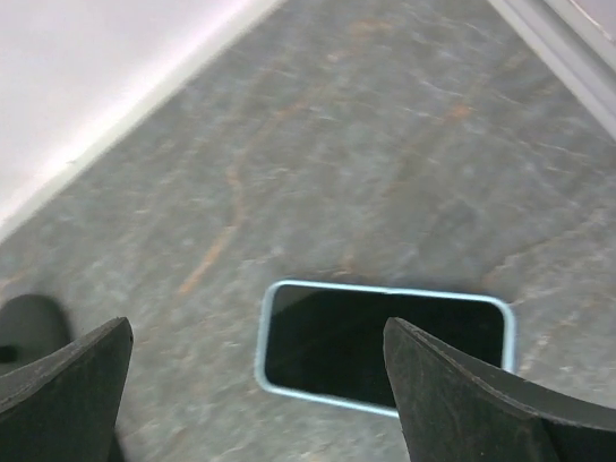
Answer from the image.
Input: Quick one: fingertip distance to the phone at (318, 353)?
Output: about 145 mm
